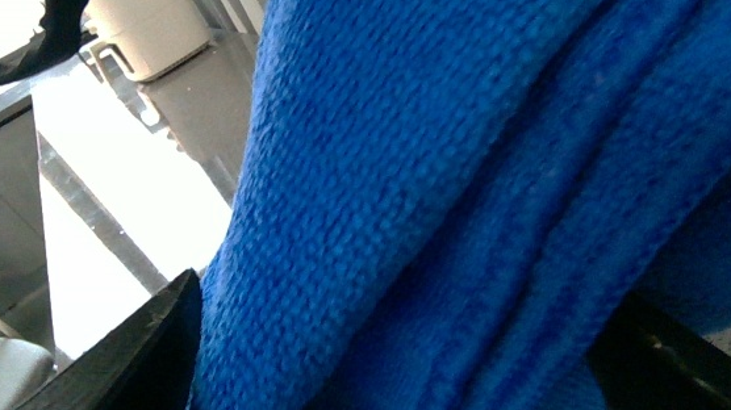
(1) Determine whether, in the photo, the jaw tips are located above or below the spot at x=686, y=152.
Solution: below
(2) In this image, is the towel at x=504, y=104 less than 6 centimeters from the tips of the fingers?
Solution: yes
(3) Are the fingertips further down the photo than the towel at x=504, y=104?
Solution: yes
